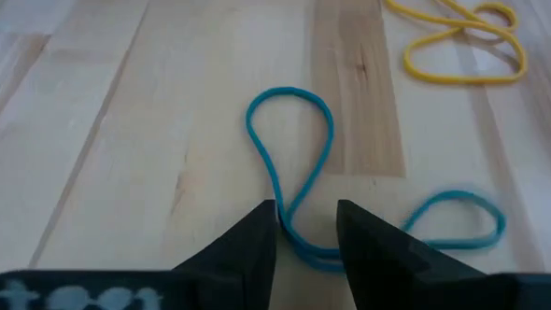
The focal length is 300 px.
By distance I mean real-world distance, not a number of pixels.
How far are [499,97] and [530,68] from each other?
2.9 cm

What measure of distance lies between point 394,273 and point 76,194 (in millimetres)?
117

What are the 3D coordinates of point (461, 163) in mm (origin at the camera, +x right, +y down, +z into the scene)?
(77, 4, 122)

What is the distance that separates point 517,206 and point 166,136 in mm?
144

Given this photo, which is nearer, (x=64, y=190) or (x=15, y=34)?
(x=64, y=190)

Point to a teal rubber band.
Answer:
[293,168]

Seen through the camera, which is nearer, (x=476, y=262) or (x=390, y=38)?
(x=476, y=262)

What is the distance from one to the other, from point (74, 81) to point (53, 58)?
0.89 inches

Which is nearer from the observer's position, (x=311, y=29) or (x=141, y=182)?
(x=141, y=182)

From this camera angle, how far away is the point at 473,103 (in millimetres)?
138

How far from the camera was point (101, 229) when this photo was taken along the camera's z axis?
11.1 cm

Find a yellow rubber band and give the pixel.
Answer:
[461,41]

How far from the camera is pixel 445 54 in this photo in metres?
0.154

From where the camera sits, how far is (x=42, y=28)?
6.64 inches

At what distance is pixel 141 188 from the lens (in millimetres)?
119

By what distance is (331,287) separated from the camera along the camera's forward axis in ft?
0.328

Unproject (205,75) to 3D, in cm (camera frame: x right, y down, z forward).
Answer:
(-3.4, -3.9, 14.9)

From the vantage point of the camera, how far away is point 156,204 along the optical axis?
116 mm

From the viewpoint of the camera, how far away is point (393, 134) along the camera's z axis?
12.9 centimetres
